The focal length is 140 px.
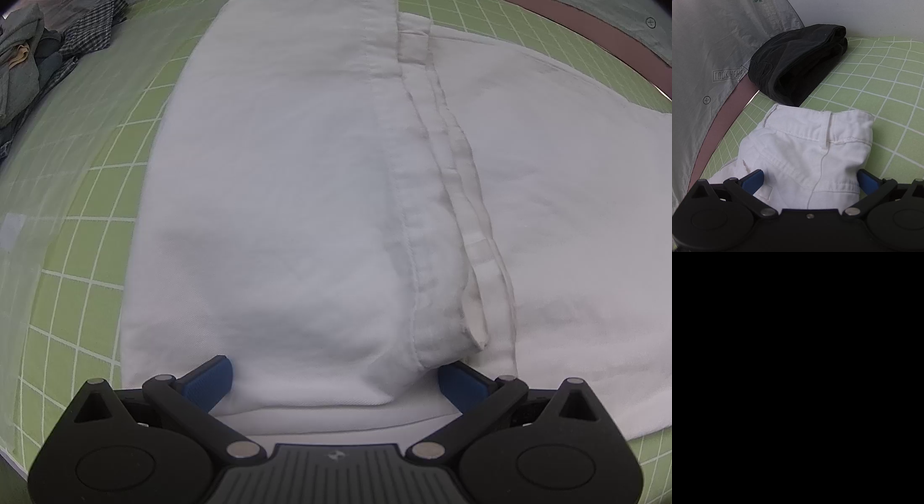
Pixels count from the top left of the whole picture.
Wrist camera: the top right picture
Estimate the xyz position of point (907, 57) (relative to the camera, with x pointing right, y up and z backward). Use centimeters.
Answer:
(21.1, 14.0, -20.1)

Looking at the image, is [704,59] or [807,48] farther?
[704,59]

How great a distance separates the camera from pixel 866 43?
305 mm

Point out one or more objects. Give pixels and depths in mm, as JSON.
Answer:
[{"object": "green grid-lined counter", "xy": [905, 116], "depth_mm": 154}]

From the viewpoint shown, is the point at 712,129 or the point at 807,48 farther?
the point at 712,129

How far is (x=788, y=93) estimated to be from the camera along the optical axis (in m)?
0.298

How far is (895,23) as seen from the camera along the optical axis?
8.58 inches

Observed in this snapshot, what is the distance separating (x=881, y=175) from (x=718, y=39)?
22.11 inches

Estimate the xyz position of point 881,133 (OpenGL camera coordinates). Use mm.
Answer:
(107, -9, -164)

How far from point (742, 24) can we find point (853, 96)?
45.9 centimetres

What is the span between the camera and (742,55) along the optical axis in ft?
1.496

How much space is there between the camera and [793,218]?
5.3cm

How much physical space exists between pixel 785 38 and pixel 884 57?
11.67 inches

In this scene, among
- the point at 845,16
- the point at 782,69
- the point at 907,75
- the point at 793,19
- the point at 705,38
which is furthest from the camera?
the point at 793,19

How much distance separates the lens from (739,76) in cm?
47.4

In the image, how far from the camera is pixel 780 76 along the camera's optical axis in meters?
0.263

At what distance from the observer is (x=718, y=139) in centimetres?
47.3

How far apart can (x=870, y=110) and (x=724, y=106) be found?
46.2cm
